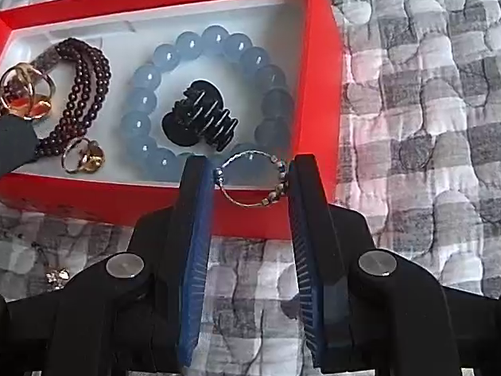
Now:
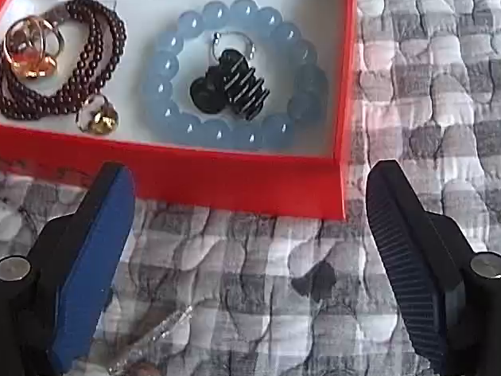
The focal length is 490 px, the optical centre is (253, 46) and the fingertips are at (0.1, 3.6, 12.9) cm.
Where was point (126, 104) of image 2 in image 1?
[109, 142]
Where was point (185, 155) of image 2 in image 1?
[159, 190]
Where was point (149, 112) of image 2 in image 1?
[129, 149]
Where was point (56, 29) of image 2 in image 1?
[45, 74]
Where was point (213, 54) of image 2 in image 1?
[184, 87]
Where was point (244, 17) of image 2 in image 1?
[215, 46]
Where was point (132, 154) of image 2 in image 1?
[112, 191]
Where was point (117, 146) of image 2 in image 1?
[99, 186]
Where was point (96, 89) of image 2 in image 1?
[83, 129]
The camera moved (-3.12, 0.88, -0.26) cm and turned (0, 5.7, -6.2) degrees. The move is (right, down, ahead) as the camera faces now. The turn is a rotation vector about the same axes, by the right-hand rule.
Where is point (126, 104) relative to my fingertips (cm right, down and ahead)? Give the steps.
In image 1: (109, 142)
Lens distortion: small
With the camera's turn undone = (109, 142) rotated by (0, -5.7, 6.2) degrees = (44, 126)
Disparity in x = 44 - 126 = -82 px
Pixels from centre = 44 - 253 = -209 px
Depth = (focal length * move right - pixels from centre * move ahead) / disparity = (490 * (-3.12) - (-209) * (-0.26)) / (-82) = (-1528.8 - 54.34) / (-82) = -1583.14 / (-82) = 19.3 cm
Right of the camera ~ -5.2 cm
Down from the camera ~ 2.3 cm
Offset = (right, down, depth) - fingertips = (-5.2, 2.3, 19.3) - (0.1, 3.6, 12.9) = (-5.3, -1.3, 6.4) cm
If I closed now, would that point be between the fingertips? no
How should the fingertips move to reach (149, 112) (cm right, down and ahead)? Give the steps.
In image 1: (129, 149)
Lens distortion: small
With the camera's turn undone = (129, 149) rotated by (0, -5.7, 6.2) degrees = (65, 135)
Disparity in x = 65 - 149 = -84 px
Pixels from centre = 65 - 253 = -188 px
Depth = (focal length * move right - pixels from centre * move ahead) / disparity = (490 * (-3.12) - (-188) * (-0.26)) / (-84) = (-1528.8 - 48.88) / (-84) = -1577.68 / (-84) = 18.8 cm
Right of the camera = (x - centre x) * depth / focal length = (149 - 253) * 18.8 / 490 = -4.0 cm
Down from the camera = (y - centre y) * depth / focal length = (112 - 46) * 18.8 / 490 = 2.5 cm
Offset = (right, down, depth) - fingertips = (-4.0, 2.5, 18.8) - (0.1, 3.6, 12.9) = (-4.1, -1.1, 5.9) cm
If I closed now, would that point be between the fingertips? no
